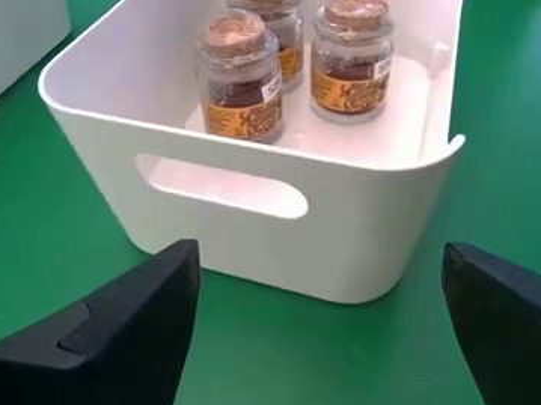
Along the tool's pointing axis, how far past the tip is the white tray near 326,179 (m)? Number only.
0.030
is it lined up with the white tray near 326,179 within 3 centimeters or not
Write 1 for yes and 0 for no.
1
